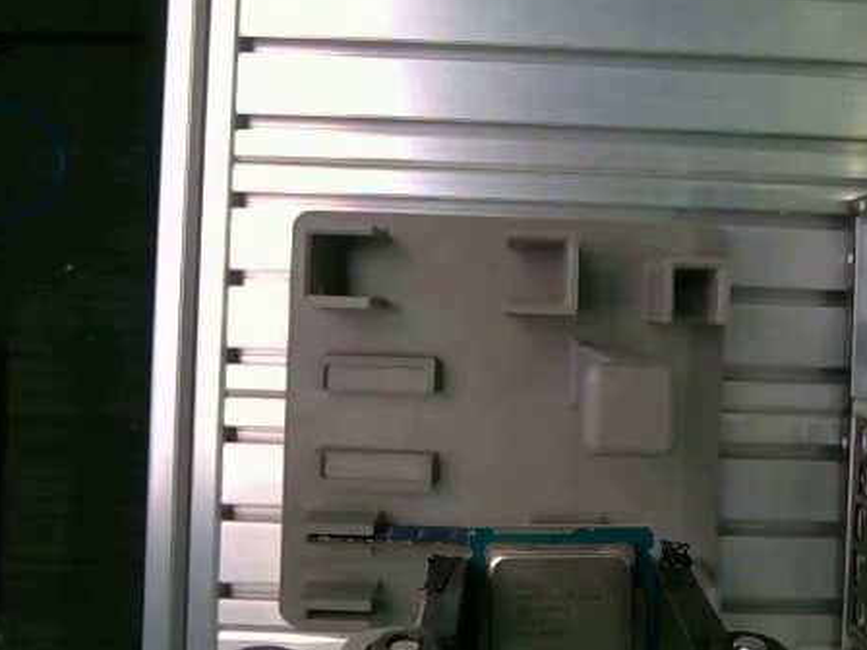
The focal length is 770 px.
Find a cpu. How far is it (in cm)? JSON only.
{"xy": [562, 623], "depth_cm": 14.9}
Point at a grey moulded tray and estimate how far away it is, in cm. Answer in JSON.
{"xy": [478, 316], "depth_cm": 38.4}
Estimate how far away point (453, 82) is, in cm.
39.2
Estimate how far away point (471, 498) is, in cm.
38.2
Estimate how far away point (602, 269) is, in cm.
38.6
